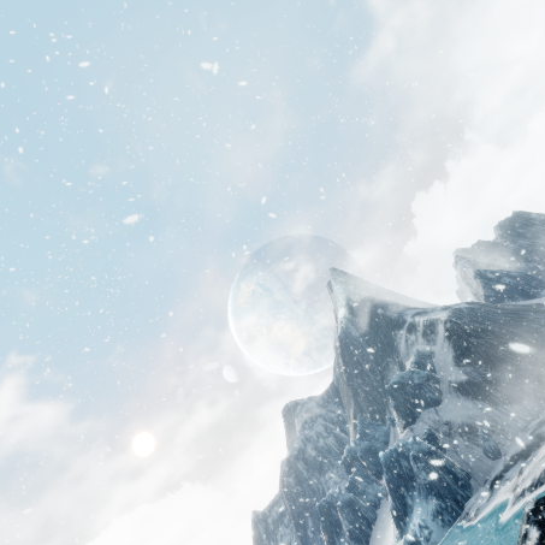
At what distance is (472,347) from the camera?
39800 millimetres

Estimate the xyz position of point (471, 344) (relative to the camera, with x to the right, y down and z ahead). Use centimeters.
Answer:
(1877, 670, 4004)

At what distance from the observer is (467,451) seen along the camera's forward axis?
34059 mm

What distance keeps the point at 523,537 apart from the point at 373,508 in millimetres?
35269

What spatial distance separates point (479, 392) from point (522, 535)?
84.3ft

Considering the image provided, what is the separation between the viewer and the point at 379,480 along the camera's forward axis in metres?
47.7

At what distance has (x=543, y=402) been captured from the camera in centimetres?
3278

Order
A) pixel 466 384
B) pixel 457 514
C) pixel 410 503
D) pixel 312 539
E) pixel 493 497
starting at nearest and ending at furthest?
pixel 493 497
pixel 457 514
pixel 410 503
pixel 466 384
pixel 312 539

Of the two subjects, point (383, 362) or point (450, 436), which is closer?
point (450, 436)

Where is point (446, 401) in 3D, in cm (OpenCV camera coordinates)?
(1606, 1183, 3931)

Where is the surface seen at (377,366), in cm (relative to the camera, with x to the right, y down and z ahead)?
(1478, 1329, 5915)

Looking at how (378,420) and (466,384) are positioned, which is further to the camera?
(378,420)

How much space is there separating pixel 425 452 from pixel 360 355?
90.2ft

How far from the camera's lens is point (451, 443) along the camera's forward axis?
3568cm

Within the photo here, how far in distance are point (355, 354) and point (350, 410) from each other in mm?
8207

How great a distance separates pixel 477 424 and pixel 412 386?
8221 millimetres

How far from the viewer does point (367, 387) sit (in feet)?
193

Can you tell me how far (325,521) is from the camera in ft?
149

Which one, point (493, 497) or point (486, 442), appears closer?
point (493, 497)

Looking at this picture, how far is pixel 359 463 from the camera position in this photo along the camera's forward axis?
51.2 metres

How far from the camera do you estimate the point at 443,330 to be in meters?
46.1

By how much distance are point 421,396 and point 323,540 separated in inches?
2121

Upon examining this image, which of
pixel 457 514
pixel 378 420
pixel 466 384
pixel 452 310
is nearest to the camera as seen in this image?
pixel 457 514
